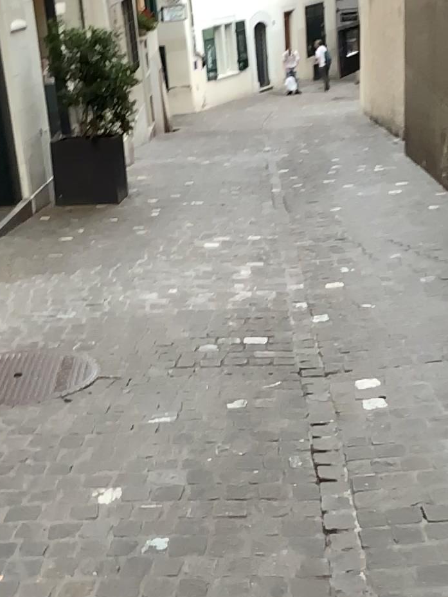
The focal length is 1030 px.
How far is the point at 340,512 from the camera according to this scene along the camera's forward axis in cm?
311

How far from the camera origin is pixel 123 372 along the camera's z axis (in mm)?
4444

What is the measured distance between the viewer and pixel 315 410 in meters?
3.89

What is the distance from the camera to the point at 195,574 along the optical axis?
2.81 meters

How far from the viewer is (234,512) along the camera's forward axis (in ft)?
10.3

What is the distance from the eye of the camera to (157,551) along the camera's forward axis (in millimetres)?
2938

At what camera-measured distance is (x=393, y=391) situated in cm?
400

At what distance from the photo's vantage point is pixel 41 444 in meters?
3.73
